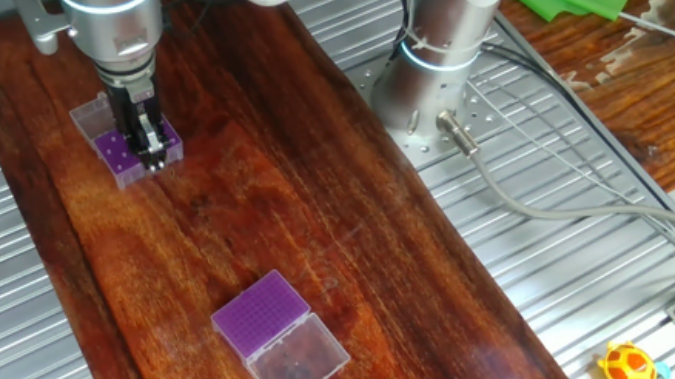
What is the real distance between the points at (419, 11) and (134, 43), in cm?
47.8
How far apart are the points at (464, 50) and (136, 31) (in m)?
0.54
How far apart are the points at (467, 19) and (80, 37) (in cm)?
54.9
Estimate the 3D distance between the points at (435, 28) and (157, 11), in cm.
46.0
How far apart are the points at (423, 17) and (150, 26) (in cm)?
46.3
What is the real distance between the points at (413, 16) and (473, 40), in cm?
9.5
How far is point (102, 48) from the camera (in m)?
0.72
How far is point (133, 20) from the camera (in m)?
0.70
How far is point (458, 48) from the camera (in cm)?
104.0
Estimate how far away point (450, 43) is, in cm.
103.1
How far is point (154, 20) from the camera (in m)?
0.73
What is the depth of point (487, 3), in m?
0.97
